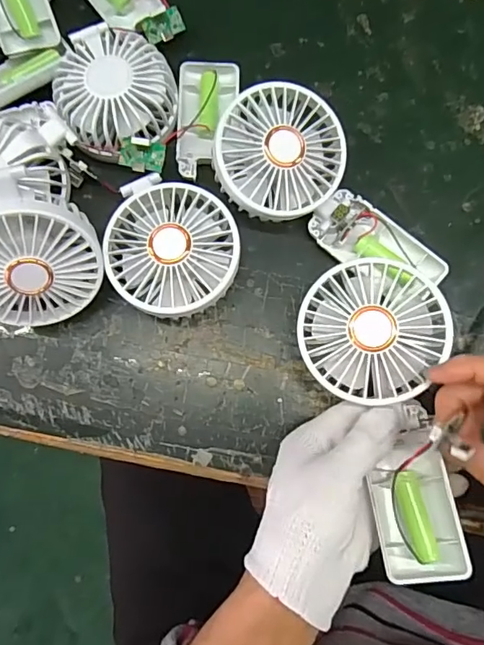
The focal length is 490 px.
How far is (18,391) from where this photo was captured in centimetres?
33.8

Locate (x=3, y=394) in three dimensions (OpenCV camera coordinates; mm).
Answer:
(-166, 50, 338)

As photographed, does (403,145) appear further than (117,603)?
No

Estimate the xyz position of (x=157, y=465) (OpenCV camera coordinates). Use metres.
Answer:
(-0.056, 0.095, 0.329)

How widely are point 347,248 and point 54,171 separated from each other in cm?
21.1

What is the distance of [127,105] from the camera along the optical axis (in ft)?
1.074

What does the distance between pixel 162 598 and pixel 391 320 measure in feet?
1.081

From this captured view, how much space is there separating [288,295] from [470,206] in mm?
150

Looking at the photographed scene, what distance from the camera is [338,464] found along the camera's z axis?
0.269 metres

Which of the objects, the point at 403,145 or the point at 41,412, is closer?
the point at 41,412

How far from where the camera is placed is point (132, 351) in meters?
0.342

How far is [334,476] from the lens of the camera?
0.262 meters

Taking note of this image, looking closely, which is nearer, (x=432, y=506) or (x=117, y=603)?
(x=432, y=506)

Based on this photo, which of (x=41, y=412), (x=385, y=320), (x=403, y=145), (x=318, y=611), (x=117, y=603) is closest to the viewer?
(x=318, y=611)

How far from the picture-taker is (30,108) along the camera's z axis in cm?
36.0

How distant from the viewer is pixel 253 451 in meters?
0.330

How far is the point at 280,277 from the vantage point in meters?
0.352

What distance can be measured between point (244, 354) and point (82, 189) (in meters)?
0.173

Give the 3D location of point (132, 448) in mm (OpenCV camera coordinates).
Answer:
(-73, 85, 331)

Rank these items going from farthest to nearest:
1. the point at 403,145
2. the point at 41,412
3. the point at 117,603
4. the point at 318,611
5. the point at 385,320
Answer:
the point at 117,603
the point at 403,145
the point at 41,412
the point at 385,320
the point at 318,611

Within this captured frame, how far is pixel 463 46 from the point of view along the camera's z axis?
0.384 m

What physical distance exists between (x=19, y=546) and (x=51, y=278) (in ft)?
3.141

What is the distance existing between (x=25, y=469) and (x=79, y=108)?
0.915 metres
